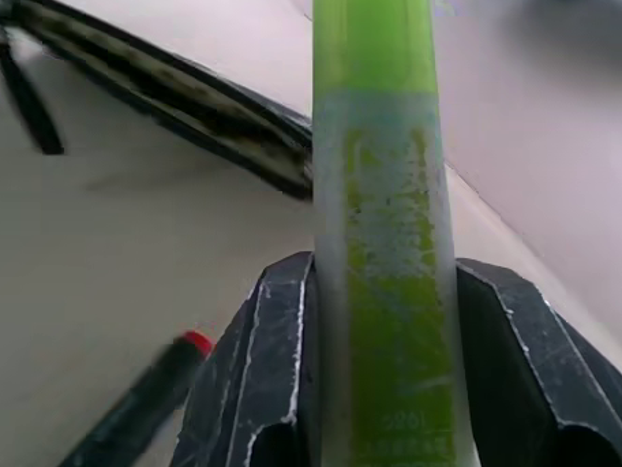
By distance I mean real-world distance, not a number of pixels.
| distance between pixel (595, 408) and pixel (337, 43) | 2.9 in |
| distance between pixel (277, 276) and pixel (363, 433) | 1.0 in |
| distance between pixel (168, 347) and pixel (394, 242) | 4.5 in |
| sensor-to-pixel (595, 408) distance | 2.3 in |
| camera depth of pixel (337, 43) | 3.9 in |
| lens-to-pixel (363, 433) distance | 3.2 in |
